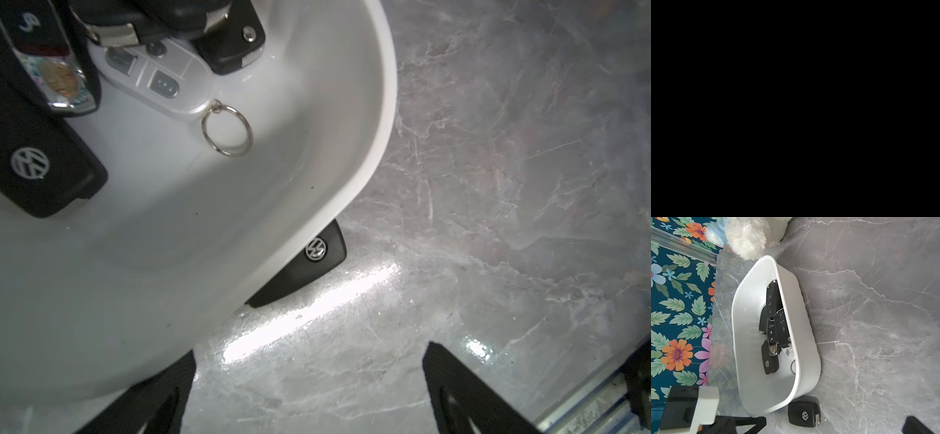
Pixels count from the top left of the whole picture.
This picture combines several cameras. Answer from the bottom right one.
depth from camera for the car key at column 803, row 415
A) 8.0cm B) 26.6cm C) 4.4cm D) 14.6cm
B
Determine how far the end effector tips are from the white storage box at column 811, row 343.
A) 27.4cm B) 17.7cm C) 11.4cm
B
